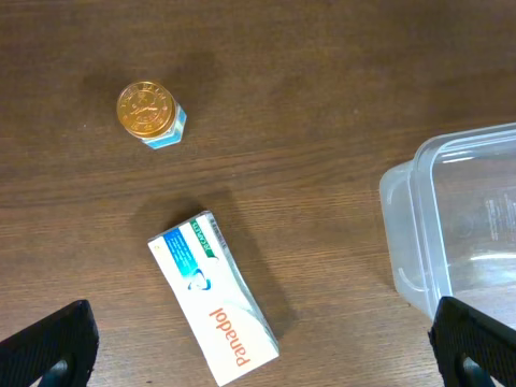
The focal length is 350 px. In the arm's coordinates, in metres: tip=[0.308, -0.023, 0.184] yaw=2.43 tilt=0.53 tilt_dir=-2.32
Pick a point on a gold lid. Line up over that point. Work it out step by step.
Gold lid: pixel (145, 105)
Where the gripper would land: (260, 251)
Gap right in the picture ~ -0.080 m
Gap up in the picture ~ 0.104 m
Picture right, in the arm's axes = (cos(yaw), sin(yaw)) = (cos(2.43), sin(2.43)) = (-0.757, 0.653)
Picture up, in the arm's axes = (-sin(yaw), cos(yaw)) = (-0.653, -0.757)
Move = gap right * picture right + gap up * picture up = -0.080 * (-0.757, 0.653) + 0.104 * (-0.653, -0.757) = (-0.007, -0.131) m
Target = tip + move = (0.308, -0.023) + (-0.007, -0.131) = (0.301, -0.154) m
Length of the move = sqrt((-0.007)**2 + (-0.131)**2) = 0.131 m
Already lined up (within 0.02 m)? 0.131 >= 0.02, so no
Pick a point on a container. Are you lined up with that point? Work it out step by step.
Container: pixel (497, 199)
Where the gripper would land: (260, 251)
Gap right in the picture ~ 0.203 m
Gap up in the picture ~ 0.045 m
Picture right, in the arm's axes = (cos(yaw), sin(yaw)) = (cos(2.43), sin(2.43)) = (-0.757, 0.653)
Picture up, in the arm's axes = (-sin(yaw), cos(yaw)) = (-0.653, -0.757)
Move = gap right * picture right + gap up * picture up = 0.203 * (-0.757, 0.653) + 0.045 * (-0.653, -0.757) = (-0.183, 0.098) m
Target = tip + move = (0.308, -0.023) + (-0.183, 0.098) = (0.125, 0.075) m
Length of the move = sqrt((-0.183)**2 + 0.098**2) = 0.208 m
Lined up (within 0.02 m)? 0.208 >= 0.02, so no
